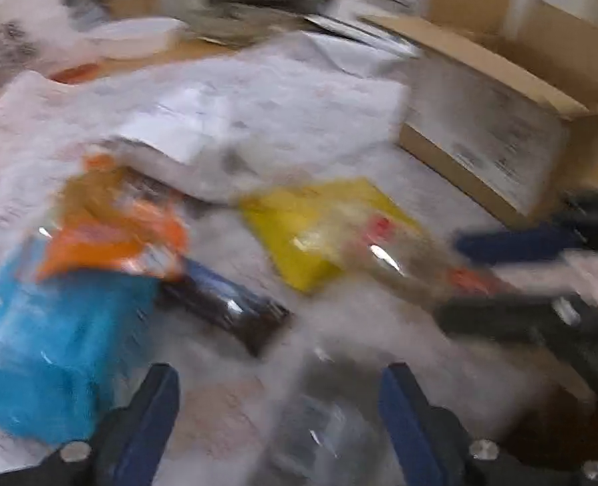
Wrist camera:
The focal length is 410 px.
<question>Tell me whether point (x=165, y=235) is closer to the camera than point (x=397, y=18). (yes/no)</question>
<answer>Yes.</answer>
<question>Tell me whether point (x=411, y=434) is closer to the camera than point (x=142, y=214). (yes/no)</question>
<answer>Yes.</answer>
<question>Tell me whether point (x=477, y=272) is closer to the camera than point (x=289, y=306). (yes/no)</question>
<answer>Yes.</answer>
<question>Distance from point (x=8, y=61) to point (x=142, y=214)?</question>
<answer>0.352 m.</answer>
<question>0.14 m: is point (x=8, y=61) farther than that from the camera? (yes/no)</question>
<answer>Yes.</answer>
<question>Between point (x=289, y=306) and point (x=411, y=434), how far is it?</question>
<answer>0.123 m.</answer>
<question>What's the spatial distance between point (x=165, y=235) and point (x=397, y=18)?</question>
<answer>0.219 m.</answer>
